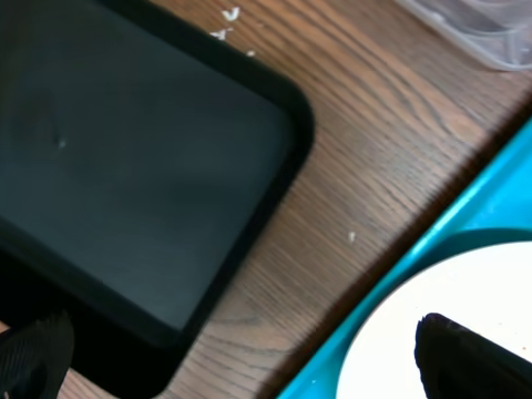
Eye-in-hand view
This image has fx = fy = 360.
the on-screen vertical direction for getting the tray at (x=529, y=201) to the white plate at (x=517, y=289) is down
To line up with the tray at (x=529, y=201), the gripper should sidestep right.
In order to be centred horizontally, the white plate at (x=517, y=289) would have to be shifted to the left.
